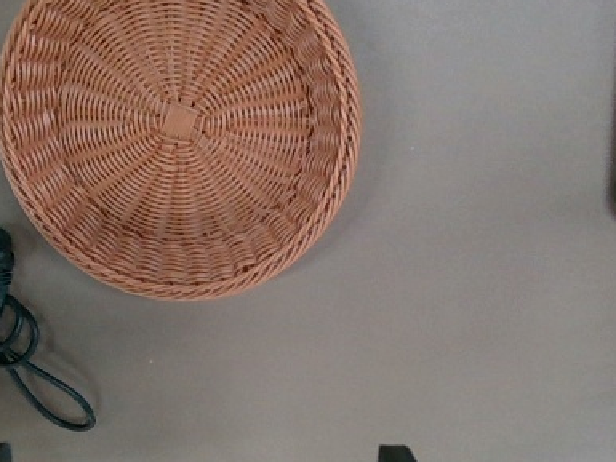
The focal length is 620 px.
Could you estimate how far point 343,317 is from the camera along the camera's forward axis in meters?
0.600

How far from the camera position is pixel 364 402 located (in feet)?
2.053

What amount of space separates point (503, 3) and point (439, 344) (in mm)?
308

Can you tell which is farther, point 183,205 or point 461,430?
point 461,430

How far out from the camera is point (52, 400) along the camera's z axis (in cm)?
60.8

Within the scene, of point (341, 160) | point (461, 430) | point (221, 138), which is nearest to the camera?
point (341, 160)

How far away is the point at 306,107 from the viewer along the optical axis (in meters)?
0.532

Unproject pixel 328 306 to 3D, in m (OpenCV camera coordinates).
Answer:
(0.019, 0.072, 0.596)

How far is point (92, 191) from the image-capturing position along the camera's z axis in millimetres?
540

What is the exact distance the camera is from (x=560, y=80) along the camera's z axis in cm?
55.1

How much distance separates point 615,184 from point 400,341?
0.236 meters

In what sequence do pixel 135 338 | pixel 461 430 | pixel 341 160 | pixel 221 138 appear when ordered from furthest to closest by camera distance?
pixel 461 430, pixel 135 338, pixel 221 138, pixel 341 160

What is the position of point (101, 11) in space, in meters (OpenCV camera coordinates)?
(-0.170, -0.181, 0.503)

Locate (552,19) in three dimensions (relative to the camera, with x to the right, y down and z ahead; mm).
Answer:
(199, -173, 538)

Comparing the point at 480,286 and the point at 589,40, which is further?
the point at 480,286

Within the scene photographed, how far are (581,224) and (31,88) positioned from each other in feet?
1.627

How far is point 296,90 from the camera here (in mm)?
529

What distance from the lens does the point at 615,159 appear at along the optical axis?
22.54 inches

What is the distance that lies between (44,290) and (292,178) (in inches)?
10.37

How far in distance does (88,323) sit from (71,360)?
0.046m

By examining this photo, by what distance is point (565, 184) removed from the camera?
0.576 m

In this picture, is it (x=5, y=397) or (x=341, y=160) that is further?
(x=5, y=397)

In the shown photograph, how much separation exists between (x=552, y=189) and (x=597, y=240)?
6.7 centimetres
